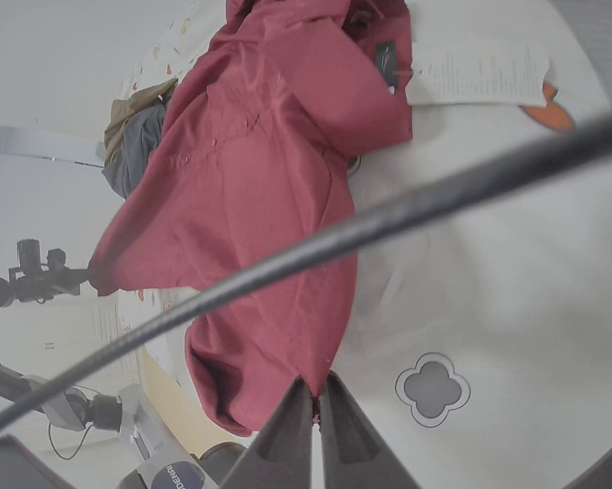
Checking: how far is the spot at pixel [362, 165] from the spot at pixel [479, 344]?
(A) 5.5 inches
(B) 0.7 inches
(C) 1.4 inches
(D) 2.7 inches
(A)
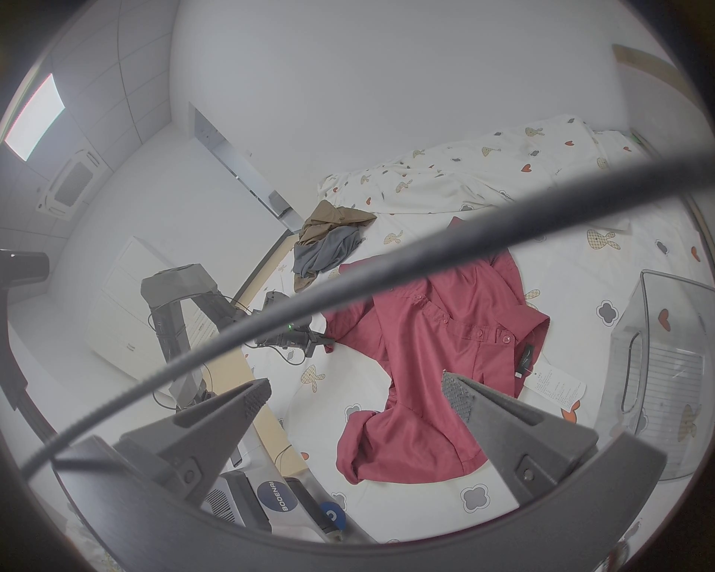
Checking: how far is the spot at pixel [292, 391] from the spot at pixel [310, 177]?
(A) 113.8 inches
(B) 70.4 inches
(B)
